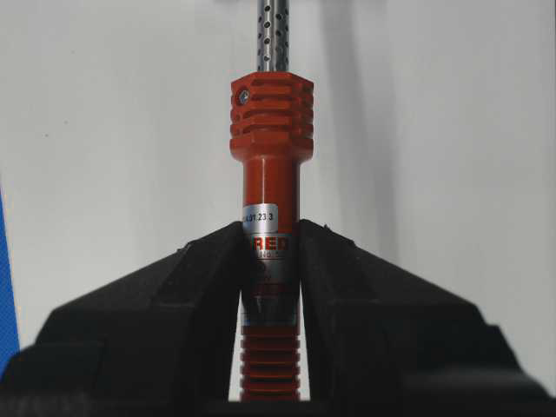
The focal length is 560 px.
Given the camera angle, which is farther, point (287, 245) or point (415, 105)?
point (415, 105)

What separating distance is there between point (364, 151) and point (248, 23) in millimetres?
71

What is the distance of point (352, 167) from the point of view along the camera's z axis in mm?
237

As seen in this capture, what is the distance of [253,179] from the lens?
157mm

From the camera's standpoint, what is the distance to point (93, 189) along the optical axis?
231 millimetres

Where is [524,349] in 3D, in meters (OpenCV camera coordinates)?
(0.110, 0.059, 0.248)

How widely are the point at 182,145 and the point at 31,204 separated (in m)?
0.07

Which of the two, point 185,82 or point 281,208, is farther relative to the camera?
point 185,82

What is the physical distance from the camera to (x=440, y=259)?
0.24 meters

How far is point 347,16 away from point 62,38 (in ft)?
0.38

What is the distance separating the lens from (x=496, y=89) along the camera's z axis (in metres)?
0.24

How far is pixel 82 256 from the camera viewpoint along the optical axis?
0.23 metres

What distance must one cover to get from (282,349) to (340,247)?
43 millimetres

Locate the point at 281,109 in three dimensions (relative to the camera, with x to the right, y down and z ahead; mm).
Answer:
(2, -30, 155)

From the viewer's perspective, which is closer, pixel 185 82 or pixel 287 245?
pixel 287 245

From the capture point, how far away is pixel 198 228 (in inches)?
9.25

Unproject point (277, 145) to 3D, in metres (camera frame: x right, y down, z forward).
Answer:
(0.001, -0.019, 0.155)

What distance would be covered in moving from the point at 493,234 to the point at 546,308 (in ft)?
0.14

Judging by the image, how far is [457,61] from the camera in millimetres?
236

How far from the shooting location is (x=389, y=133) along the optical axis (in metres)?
0.24

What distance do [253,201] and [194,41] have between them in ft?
0.33
